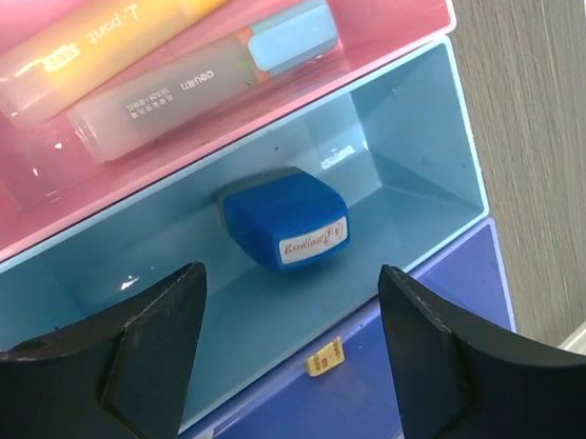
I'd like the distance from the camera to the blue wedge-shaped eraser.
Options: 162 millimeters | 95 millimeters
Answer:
162 millimeters
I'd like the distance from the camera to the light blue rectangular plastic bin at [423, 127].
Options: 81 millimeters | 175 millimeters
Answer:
175 millimeters
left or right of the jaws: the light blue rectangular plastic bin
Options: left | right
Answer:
right
